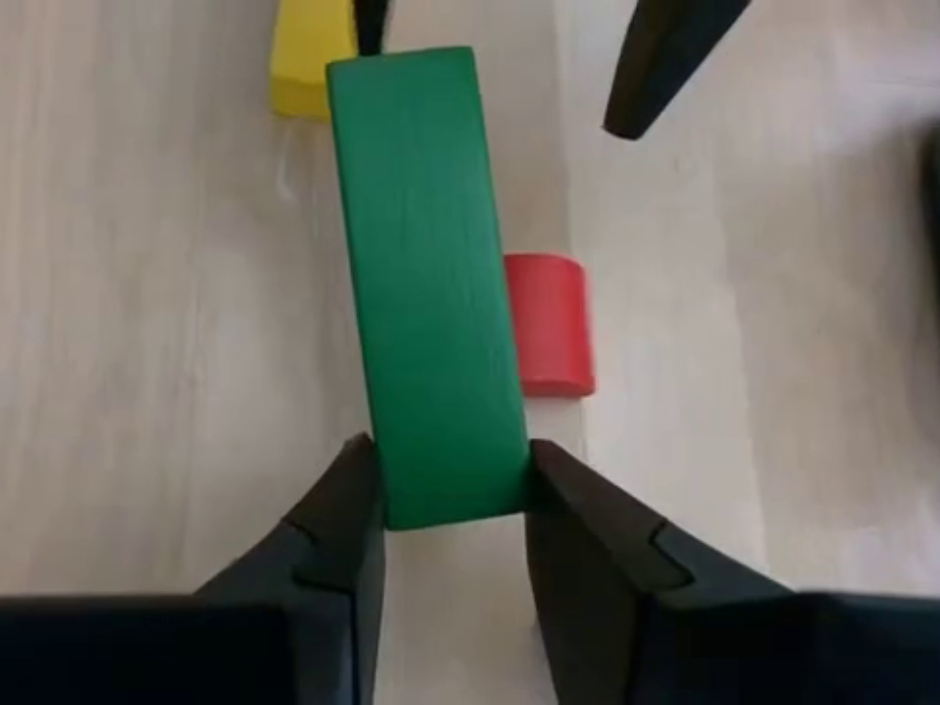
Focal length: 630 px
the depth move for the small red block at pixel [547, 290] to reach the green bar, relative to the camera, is closer
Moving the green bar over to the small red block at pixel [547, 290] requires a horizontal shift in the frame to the right.
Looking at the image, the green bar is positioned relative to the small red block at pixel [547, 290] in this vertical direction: up.
